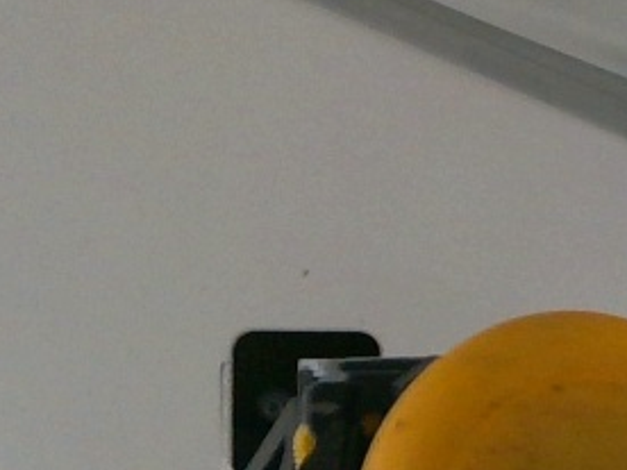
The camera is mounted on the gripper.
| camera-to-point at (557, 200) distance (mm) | 816 |
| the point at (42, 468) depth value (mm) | 810 |
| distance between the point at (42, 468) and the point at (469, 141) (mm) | 473 |
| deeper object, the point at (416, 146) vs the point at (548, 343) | point at (416, 146) |
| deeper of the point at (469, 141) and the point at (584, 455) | point at (469, 141) |
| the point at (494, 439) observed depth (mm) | 75 |
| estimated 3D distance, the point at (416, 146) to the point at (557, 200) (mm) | 139 |
